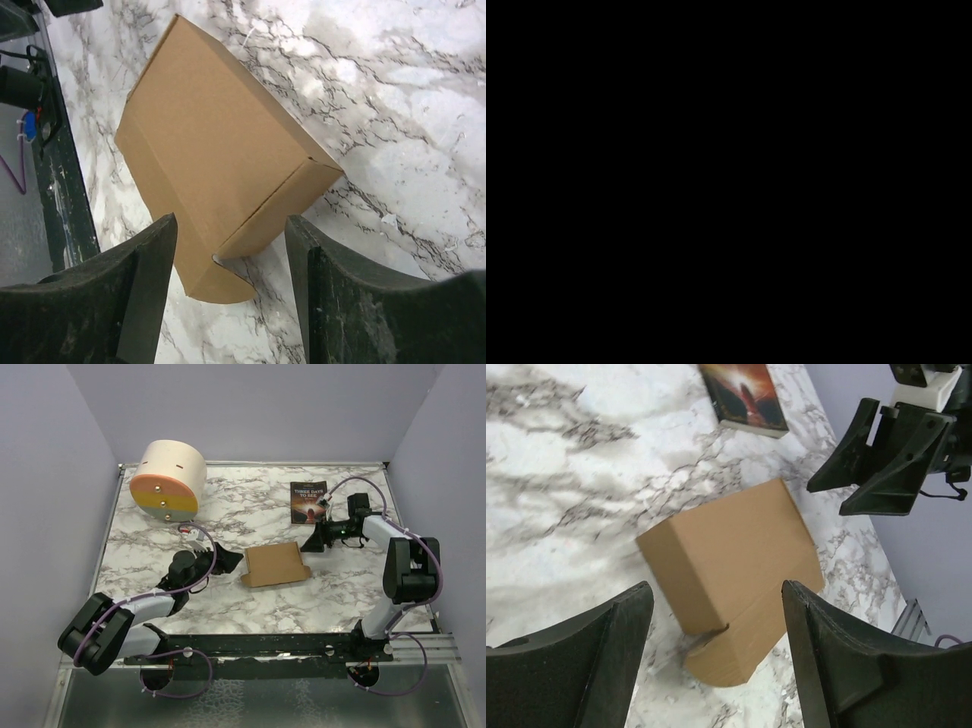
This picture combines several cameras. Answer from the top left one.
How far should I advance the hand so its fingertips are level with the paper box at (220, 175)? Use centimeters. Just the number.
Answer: 5.1
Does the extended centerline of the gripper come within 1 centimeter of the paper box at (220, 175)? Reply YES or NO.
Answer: NO.
